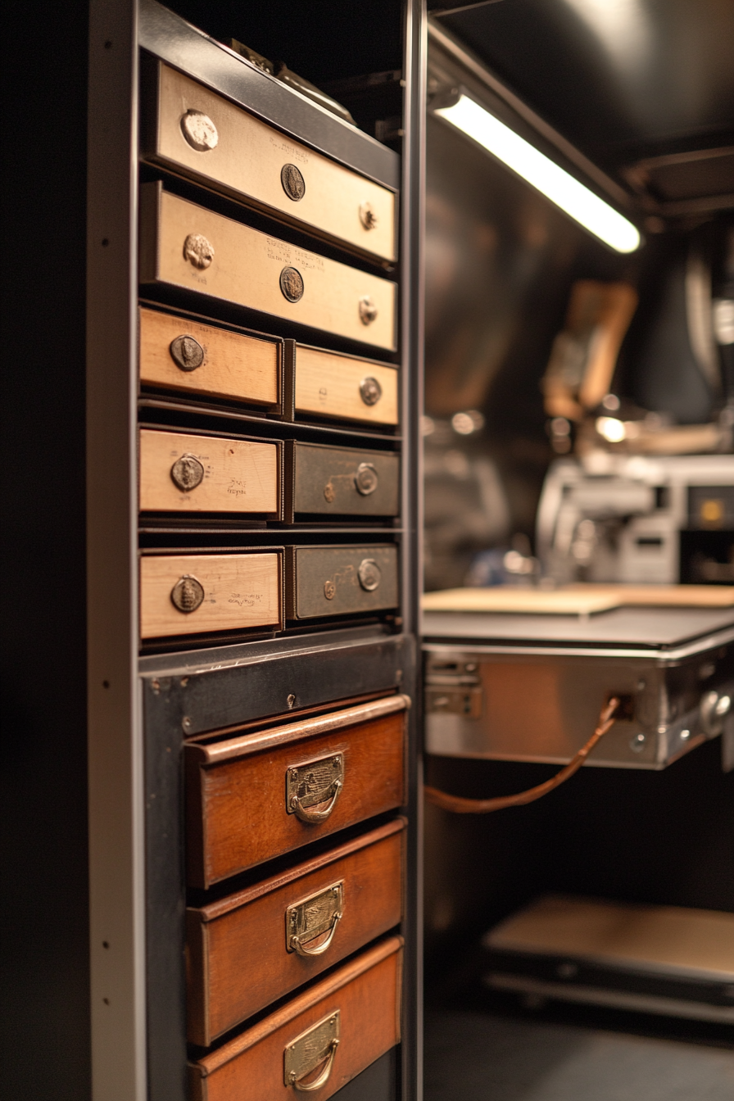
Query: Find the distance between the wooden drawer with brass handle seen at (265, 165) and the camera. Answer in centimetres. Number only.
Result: 172
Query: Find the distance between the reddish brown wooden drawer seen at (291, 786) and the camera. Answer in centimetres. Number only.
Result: 172
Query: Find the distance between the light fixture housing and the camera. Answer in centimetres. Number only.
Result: 243
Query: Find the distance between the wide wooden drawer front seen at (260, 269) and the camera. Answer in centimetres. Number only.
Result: 172
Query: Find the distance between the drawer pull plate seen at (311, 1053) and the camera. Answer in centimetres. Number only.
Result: 175
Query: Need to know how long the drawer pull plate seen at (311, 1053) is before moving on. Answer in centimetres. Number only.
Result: 10
